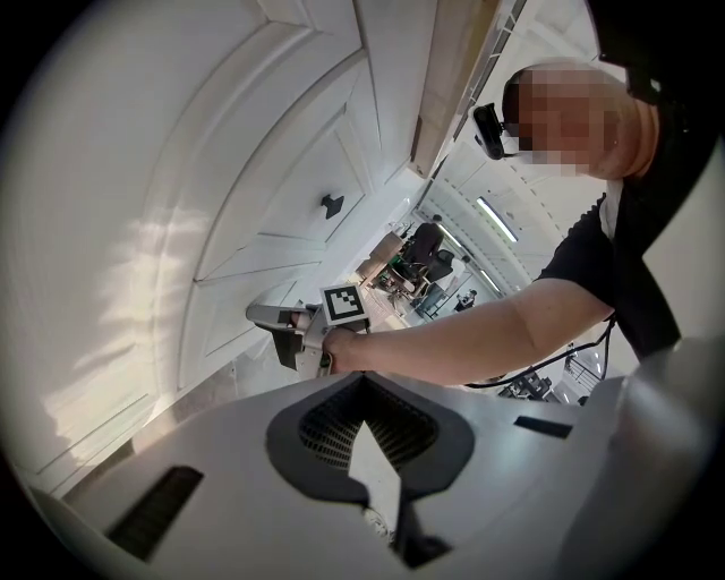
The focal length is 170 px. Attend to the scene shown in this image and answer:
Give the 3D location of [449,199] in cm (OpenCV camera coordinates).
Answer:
(237.1, -245.9, 405.1)

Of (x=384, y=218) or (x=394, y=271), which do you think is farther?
(x=394, y=271)

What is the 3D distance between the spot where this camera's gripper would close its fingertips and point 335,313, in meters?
0.139

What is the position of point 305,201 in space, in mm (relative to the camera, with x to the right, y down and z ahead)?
(-63, -99, 172)

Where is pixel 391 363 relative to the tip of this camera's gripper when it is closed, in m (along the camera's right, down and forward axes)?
(0.033, 0.048, 0.115)

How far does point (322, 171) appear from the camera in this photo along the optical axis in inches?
6.03

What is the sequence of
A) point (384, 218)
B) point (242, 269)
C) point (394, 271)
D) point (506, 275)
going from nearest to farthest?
point (242, 269), point (384, 218), point (394, 271), point (506, 275)

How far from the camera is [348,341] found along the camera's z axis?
0.239 meters

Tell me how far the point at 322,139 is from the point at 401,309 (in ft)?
8.605

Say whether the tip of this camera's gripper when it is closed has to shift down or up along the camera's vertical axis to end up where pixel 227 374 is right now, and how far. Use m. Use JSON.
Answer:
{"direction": "down", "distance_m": 0.209}

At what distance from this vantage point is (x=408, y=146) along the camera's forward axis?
26.7cm

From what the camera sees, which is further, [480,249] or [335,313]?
[480,249]

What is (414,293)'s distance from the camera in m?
2.190

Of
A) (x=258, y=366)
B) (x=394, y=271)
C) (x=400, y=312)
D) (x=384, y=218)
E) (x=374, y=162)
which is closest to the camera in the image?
(x=374, y=162)

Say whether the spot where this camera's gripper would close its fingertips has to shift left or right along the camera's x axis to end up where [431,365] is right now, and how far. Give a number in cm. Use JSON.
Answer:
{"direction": "right", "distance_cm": 8.3}

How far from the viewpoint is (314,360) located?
8.92 inches

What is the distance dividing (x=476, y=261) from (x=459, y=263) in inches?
79.19

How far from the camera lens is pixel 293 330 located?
0.243 m

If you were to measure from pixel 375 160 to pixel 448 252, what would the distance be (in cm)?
254.5

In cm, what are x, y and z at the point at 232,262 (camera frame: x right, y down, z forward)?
(-12.3, -2.6, 13.9)

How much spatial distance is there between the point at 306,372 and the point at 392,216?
0.864 meters

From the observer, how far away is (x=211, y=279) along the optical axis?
0.125 m

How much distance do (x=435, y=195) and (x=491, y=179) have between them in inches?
86.99

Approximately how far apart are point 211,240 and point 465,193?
484.9 cm

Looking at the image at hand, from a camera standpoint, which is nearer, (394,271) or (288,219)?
(288,219)

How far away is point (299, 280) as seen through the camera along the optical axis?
366mm

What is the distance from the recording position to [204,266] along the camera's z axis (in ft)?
0.356
